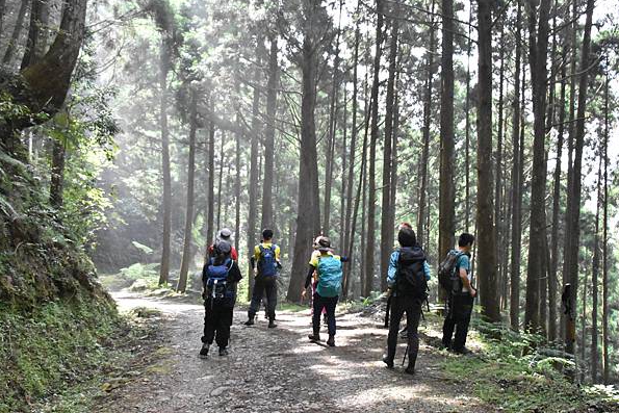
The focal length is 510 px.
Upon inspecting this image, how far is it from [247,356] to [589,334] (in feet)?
176

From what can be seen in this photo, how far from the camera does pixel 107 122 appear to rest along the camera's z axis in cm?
1080

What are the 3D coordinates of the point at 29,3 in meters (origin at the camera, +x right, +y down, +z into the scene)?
(-7.40, -5.37, 13.39)

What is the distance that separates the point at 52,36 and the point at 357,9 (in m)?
10.5

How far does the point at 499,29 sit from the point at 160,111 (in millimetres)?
17539

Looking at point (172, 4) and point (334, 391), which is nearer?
point (334, 391)

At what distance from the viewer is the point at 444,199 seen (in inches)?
455

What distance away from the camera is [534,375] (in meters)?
6.71

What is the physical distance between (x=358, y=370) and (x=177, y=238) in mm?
40218

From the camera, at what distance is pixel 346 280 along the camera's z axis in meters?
19.3

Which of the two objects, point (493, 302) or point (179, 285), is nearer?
point (493, 302)

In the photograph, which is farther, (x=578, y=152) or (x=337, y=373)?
(x=578, y=152)

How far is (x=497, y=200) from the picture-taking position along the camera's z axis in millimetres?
19789

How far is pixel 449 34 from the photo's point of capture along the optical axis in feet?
39.7

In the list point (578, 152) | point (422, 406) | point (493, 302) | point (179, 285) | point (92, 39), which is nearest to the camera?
point (422, 406)

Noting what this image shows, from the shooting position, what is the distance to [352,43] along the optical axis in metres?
21.3

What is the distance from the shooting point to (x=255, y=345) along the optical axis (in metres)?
8.31

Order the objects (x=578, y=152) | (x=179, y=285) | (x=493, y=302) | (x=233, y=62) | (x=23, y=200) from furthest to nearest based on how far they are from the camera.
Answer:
(x=179, y=285) → (x=233, y=62) → (x=578, y=152) → (x=493, y=302) → (x=23, y=200)

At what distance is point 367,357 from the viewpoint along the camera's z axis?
24.9ft

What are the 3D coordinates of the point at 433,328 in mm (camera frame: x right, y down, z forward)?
(2474, 2433, 10141)

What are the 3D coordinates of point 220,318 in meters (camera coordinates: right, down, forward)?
(-1.34, 1.69, 7.62)

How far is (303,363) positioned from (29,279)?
396 cm

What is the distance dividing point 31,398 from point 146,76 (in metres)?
22.1
